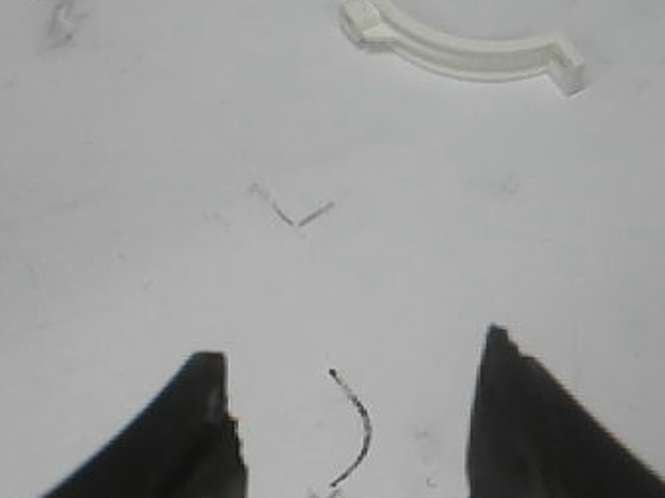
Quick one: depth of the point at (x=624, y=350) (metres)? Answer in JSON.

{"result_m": 0.357}

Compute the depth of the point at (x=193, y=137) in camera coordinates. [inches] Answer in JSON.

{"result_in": 16.1}

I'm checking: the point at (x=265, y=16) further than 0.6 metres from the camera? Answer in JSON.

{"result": false}

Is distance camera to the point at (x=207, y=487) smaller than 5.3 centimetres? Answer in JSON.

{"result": false}

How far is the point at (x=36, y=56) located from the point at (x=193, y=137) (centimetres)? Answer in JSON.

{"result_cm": 8.4}

